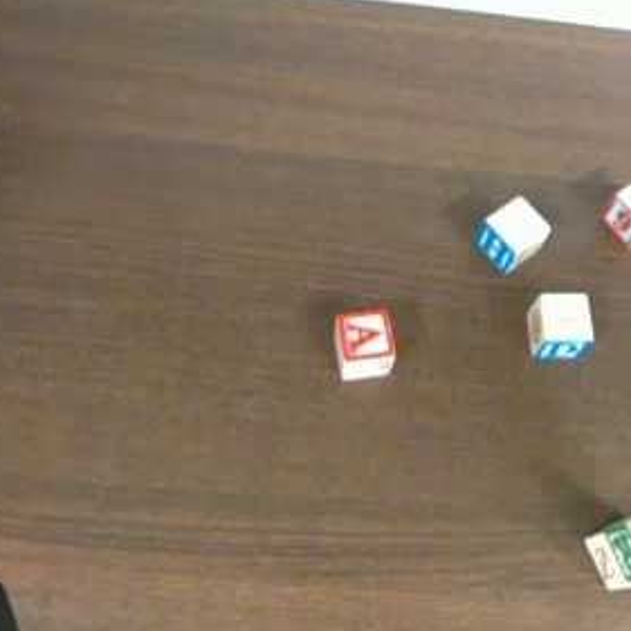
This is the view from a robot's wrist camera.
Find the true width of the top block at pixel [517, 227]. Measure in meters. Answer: 0.040m
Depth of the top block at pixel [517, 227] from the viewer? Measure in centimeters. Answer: 45.4cm
